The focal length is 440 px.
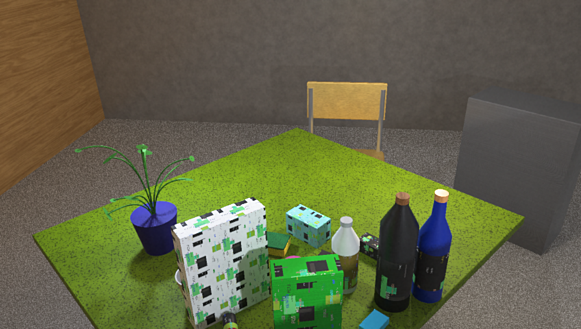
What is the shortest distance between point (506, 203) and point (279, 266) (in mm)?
1890

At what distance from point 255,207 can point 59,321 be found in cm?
156.6

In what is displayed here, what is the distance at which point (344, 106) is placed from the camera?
7.834 feet

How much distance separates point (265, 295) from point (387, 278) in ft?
1.024

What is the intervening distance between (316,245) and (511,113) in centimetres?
145.7

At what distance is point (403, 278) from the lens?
103.1 centimetres

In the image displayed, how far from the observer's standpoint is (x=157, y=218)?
1259 millimetres

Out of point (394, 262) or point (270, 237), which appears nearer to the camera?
point (394, 262)

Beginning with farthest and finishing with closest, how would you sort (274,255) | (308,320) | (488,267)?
(488,267) > (274,255) > (308,320)

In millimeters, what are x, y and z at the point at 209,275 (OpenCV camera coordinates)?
(-183, 251, 998)

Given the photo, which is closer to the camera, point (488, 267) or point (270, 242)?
point (270, 242)

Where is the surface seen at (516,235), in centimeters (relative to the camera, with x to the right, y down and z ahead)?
(123.7, 38.7, 241.4)

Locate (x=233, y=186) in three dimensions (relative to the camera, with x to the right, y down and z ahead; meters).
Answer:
(-0.212, 0.080, 1.637)

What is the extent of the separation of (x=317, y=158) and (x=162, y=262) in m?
0.785

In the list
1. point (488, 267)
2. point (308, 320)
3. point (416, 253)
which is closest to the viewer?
point (308, 320)

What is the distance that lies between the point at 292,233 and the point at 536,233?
5.314ft

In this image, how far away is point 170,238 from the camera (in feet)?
4.226

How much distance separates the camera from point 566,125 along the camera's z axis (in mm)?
2039

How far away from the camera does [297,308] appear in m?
0.939

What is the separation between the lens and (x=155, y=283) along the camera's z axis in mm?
1196

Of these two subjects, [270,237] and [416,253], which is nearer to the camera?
[416,253]

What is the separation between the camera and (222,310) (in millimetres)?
1063

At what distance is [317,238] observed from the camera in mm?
1287
